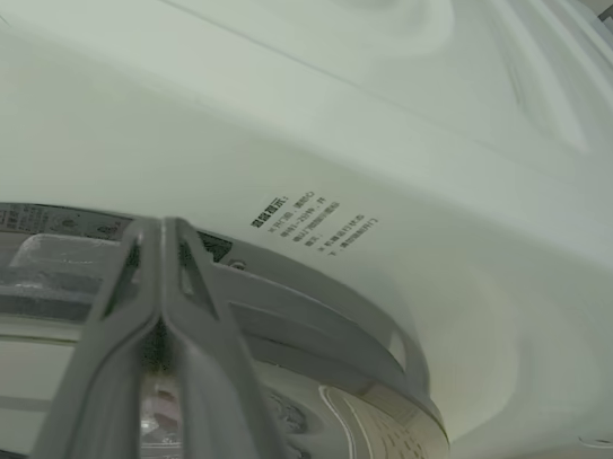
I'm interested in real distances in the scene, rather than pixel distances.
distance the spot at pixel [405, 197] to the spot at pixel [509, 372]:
18.2 cm.
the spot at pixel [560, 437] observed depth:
45.5 cm.
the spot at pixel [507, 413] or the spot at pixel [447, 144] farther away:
The spot at pixel [507, 413].
